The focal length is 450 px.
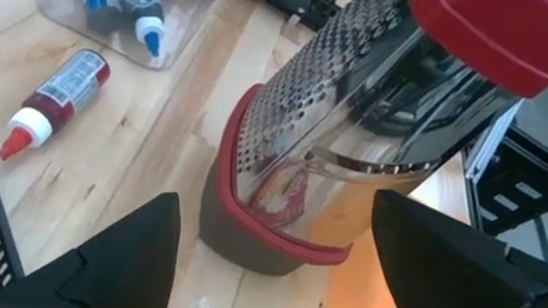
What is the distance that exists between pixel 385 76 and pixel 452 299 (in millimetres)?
177

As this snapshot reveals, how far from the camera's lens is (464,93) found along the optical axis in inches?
9.14

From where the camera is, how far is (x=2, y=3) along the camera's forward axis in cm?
38.7

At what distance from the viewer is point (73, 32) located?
16.30 inches

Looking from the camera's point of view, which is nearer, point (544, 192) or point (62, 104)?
point (62, 104)

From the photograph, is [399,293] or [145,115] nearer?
[399,293]

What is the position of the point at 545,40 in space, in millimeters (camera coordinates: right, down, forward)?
(118, -50, 200)

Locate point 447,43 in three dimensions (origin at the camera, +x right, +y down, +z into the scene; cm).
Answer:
(7.9, -5.1, 20.7)

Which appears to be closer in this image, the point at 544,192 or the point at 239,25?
the point at 239,25

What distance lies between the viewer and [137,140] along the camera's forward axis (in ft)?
1.27

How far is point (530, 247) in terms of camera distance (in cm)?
244.4

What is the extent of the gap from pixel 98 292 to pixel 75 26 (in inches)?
16.35

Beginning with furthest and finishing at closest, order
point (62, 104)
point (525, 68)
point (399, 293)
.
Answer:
1. point (62, 104)
2. point (525, 68)
3. point (399, 293)

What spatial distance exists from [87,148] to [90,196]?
44 mm

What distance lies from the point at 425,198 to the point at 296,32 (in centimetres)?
28.2

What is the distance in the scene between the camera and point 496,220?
0.83 m

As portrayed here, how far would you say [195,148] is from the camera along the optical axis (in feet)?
1.37

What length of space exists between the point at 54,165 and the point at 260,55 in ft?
0.98

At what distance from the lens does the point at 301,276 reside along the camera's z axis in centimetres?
40.2

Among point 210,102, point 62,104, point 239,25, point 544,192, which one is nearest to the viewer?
point 62,104

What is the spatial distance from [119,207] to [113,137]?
67 mm

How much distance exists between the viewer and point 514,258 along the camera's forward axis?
0.07m

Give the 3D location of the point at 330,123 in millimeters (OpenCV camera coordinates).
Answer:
(33, -18, 267)
